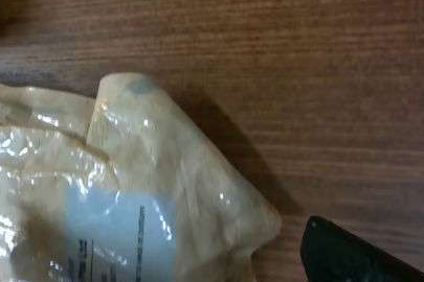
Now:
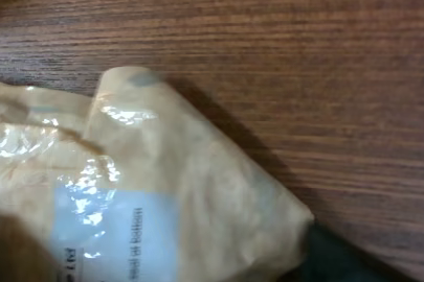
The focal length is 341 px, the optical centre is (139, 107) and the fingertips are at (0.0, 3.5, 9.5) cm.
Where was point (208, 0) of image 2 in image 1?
[181, 21]
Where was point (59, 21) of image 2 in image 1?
[56, 40]
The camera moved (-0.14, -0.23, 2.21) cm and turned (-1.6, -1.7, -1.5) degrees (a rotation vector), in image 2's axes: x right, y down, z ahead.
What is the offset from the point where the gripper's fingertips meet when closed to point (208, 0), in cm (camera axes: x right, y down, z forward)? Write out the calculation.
Match in image 1: (181, 21)
Lens distortion: small
Without the rotation = (181, 21) rotated by (1.6, 1.7, 1.5) degrees = (194, 12)
Parallax in x = 194 - 208 = -14 px
Pixels from centre = 194 - 139 = 55 px
Depth = (focal length * move right - pixels from centre * move ahead) / parallax = (341 * (-0.14) - 55 * 2.21) / (-14) = (-47.74 - 121.55) / (-14) = -169.29 / (-14) = 12.1 cm
Right of the camera = (x - centre x) * depth / focal length = (208 - 139) * 12.1 / 341 = 2.4 cm
Down from the camera = (y - centre y) * depth / focal length = (0 - 107) * 12.1 / 341 = -3.8 cm
From the fingertips = (right, down, depth) - fingertips = (2.4, -3.8, 12.1) - (0.0, 3.5, 9.5) = (2.4, -7.3, 2.6) cm
Is that point where the fingertips would close? no
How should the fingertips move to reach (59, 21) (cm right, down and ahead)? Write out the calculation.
Match in image 1: (56, 40)
Lens distortion: small
Without the rotation = (56, 40) rotated by (1.6, 1.7, 1.5) degrees = (68, 29)
Parallax in x = 68 - 59 = 9 px, too small to triangulate
Estimated depth ~ 12.9 cm
Right of the camera = (x - centre x) * depth / focal length = (59 - 139) * 12.9 / 341 = -3.0 cm
Down from the camera = (y - centre y) * depth / focal length = (21 - 107) * 12.9 / 341 = -3.3 cm
From the fingertips = (right, down, depth) - fingertips = (-3.0, -3.3, 12.9) - (0.0, 3.5, 9.5) = (-3.0, -6.8, 3.4) cm
Is that point where the fingertips would close? no
